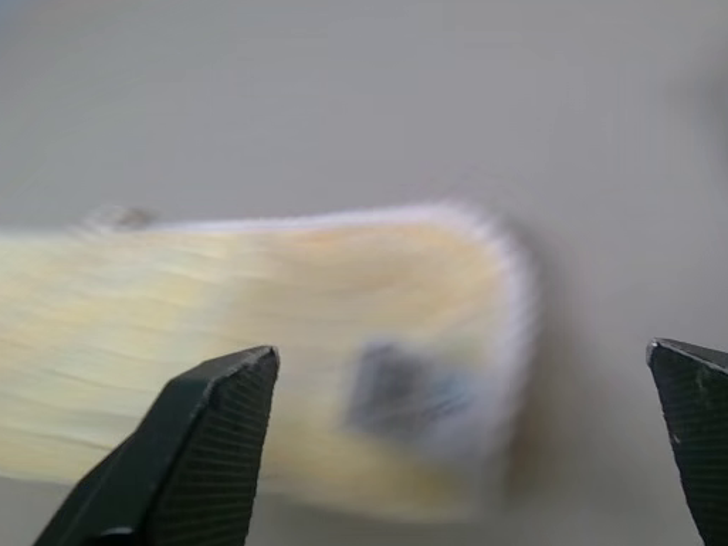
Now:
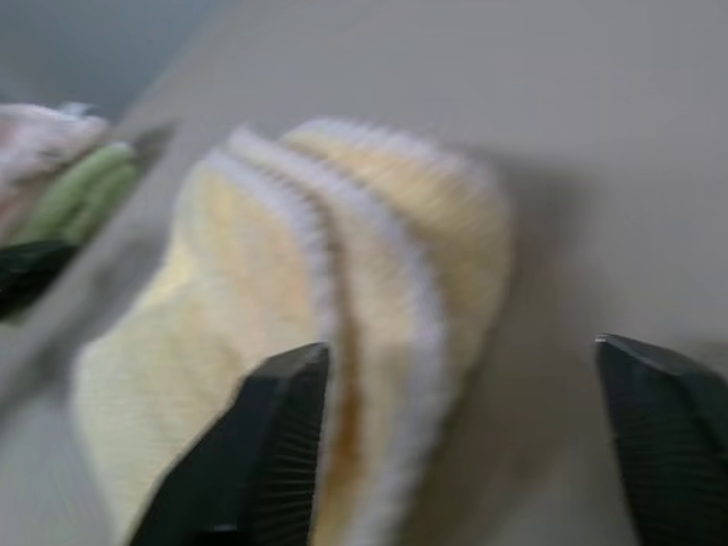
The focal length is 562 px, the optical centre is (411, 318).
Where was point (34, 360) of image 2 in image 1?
out of view
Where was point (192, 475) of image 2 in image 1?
on the gripper
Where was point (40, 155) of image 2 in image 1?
out of view
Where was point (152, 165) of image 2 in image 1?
out of view
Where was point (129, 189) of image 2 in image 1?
out of view
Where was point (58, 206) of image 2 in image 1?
out of view
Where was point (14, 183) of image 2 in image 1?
out of view
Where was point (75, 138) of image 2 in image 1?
out of view
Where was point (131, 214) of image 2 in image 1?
out of view
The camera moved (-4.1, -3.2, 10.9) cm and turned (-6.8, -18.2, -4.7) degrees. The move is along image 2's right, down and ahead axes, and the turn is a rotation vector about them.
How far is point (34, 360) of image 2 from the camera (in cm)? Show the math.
Match in image 1: out of view, so can't triangulate
Depth ≈ 34.0 cm
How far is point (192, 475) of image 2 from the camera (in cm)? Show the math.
Match in image 1: it moves with the camera, so can't triangulate
Depth ≈ 6.5 cm
